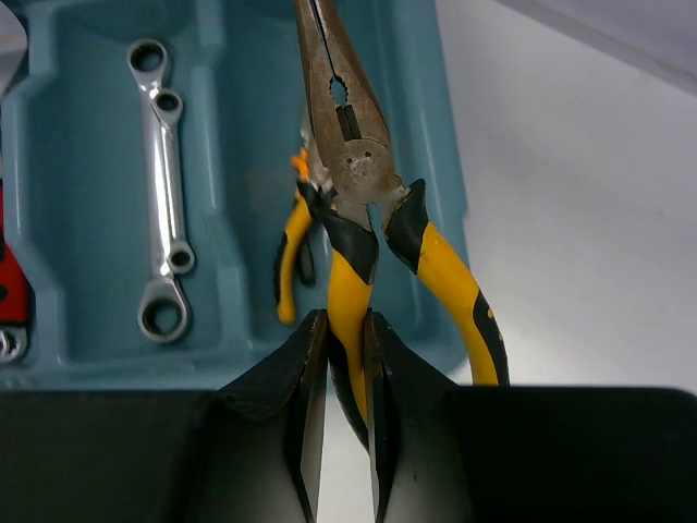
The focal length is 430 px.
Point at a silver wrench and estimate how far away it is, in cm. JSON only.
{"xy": [172, 258], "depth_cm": 30.8}
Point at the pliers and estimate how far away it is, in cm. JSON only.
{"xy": [359, 179], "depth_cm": 12.0}
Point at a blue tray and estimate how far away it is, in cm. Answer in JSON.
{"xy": [76, 229], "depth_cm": 29.8}
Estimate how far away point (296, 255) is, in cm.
29.9
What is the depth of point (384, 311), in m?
0.27
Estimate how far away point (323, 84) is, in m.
0.12
